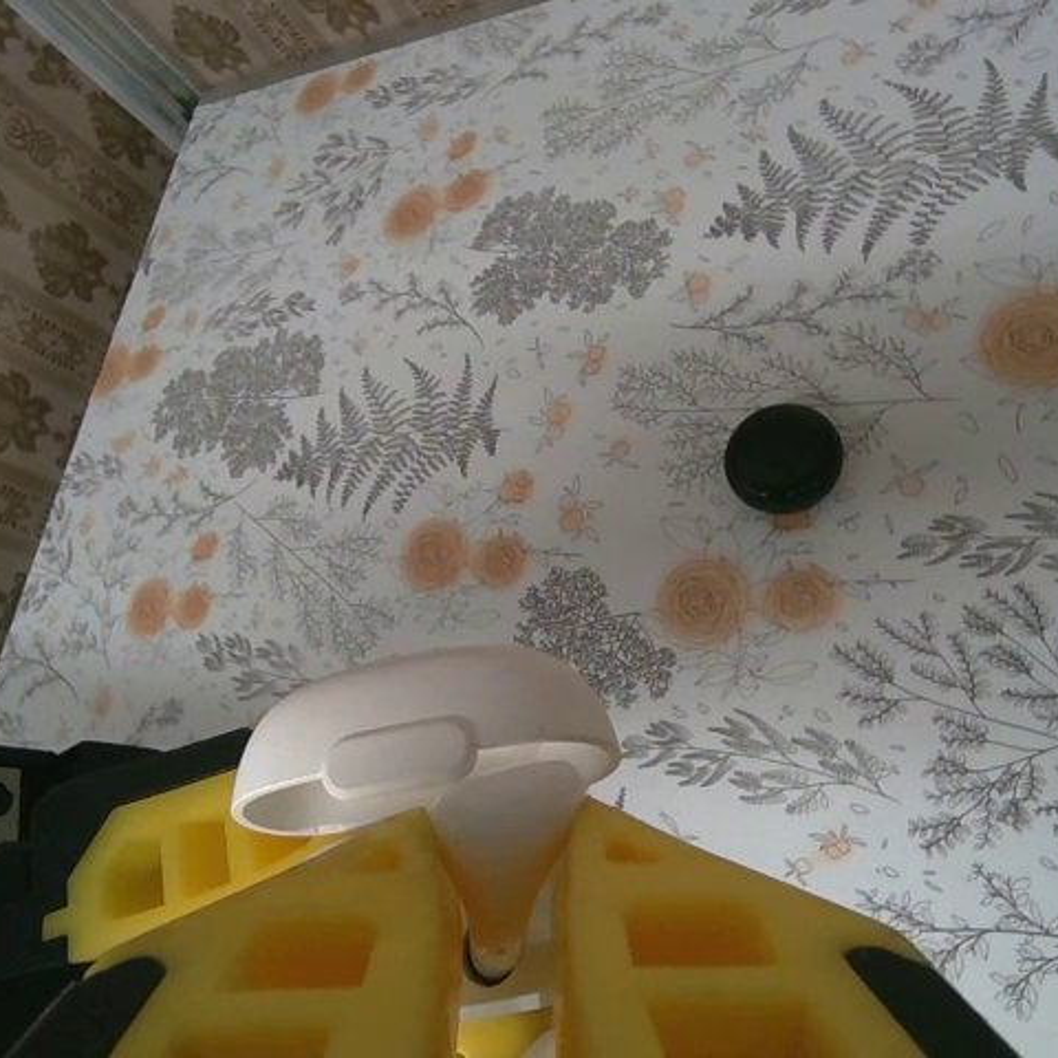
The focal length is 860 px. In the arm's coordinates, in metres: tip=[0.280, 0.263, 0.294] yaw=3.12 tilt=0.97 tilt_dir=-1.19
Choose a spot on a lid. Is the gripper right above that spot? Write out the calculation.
Lid: at (373, 739)
Spot straight below the gripper: (500, 856)
Gap right in the picture ~ -0.008 m
Gap up in the picture ~ 0.012 m
Picture right, in the arm's axes = (cos(yaw), sin(yaw)) = (cos(3.12), sin(3.12)) = (-1.000, 0.022)
Picture up, in the arm's axes = (-sin(yaw), cos(yaw)) = (-0.022, -1.000)
Move = gap right * picture right + gap up * picture up = -0.008 * (-1.000, 0.022) + 0.012 * (-0.022, -1.000) = (0.008, -0.012) m
Goal = tip + move = (0.280, 0.263) + (0.008, -0.012) = (0.288, 0.251) m
Length of the move = sqrt(0.008**2 + (-0.012)**2) = 0.014 m
Lined up (within 0.02 m)? 0.014 < 0.02, so yes
